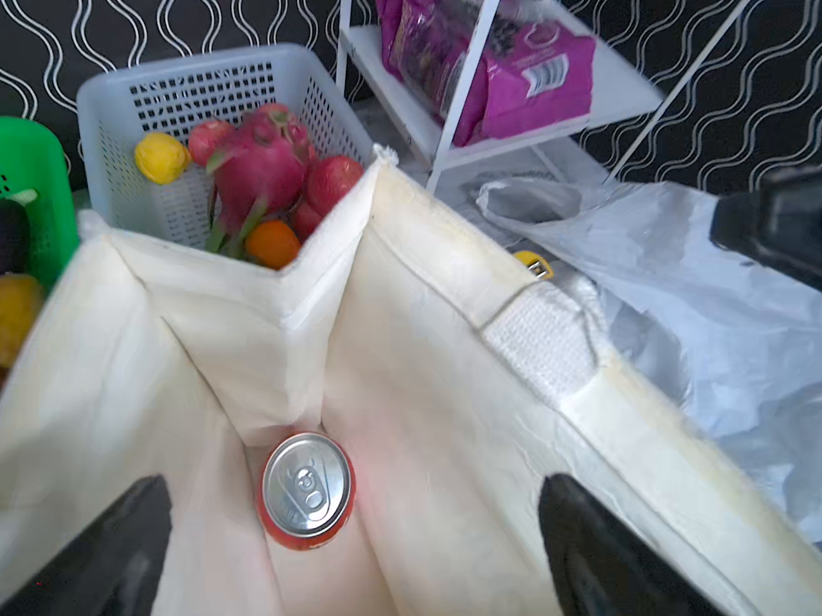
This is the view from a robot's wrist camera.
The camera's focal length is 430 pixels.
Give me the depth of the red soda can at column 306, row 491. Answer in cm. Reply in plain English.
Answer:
That's 26.2 cm.
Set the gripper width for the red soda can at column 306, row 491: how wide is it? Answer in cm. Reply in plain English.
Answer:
Probably around 5.8 cm.
